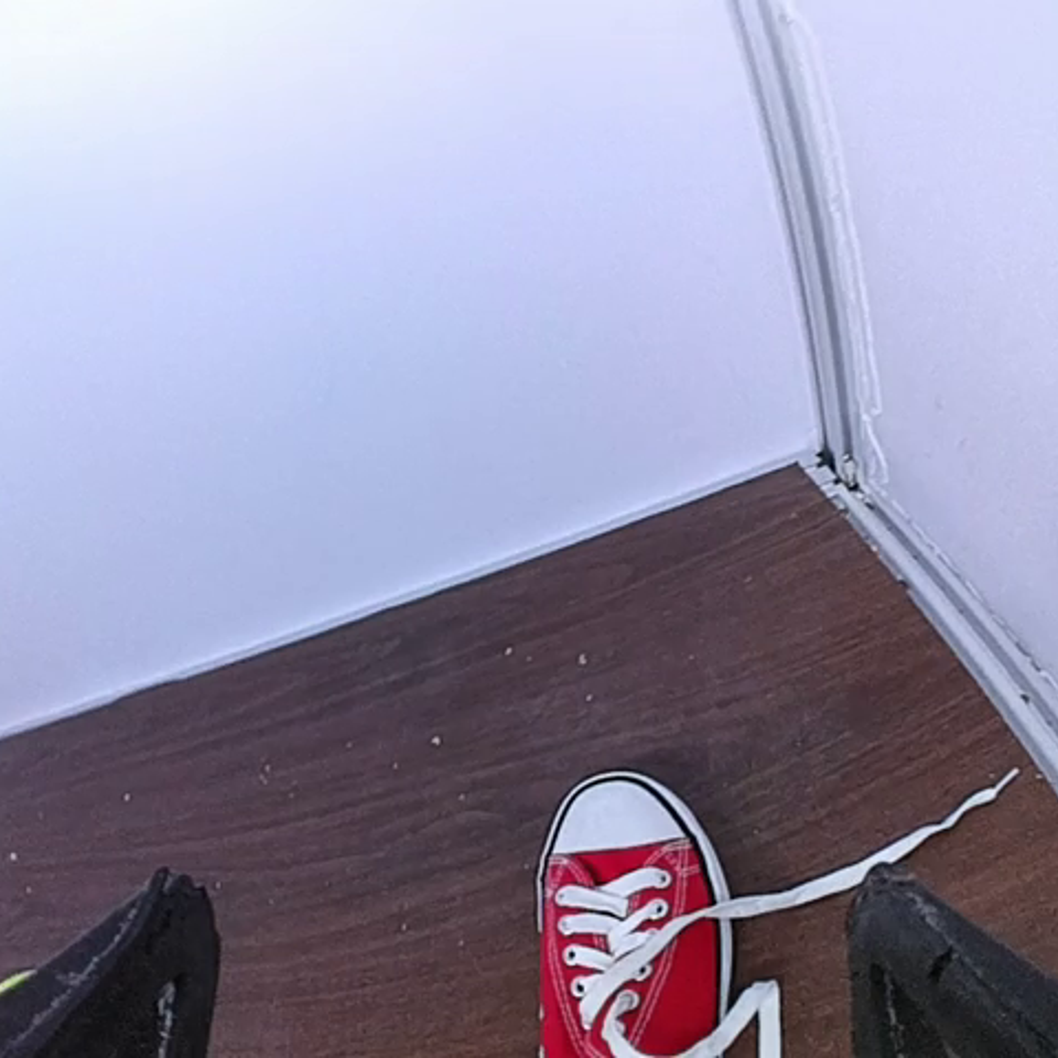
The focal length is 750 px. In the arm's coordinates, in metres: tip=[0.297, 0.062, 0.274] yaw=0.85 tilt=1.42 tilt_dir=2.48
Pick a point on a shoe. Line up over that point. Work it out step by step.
Shoe: pixel (640, 909)
Where the gripper would land: below the image
Error right in the image ≈ -0.024 m
Error up in the image ≈ 0.113 m
Image right, in the arm's axes = (cos(yaw), sin(yaw)) = (cos(0.85), sin(0.85)) = (0.660, 0.751)
Image up, in the arm's axes = (-sin(yaw), cos(yaw)) = (-0.751, 0.660)
Move = error right · image right + error up · image up = -0.024 · (0.660, 0.751) + 0.113 · (-0.751, 0.660) = (-0.101, 0.057) m
New position = tip + move = (0.297, 0.062) + (-0.101, 0.057) = (0.196, 0.119) m
Length of the move = √((-0.101)² + 0.057²) = 0.116 m
Lined up to begin with (within 0.02 m)? 0.116 ≥ 0.02, so no
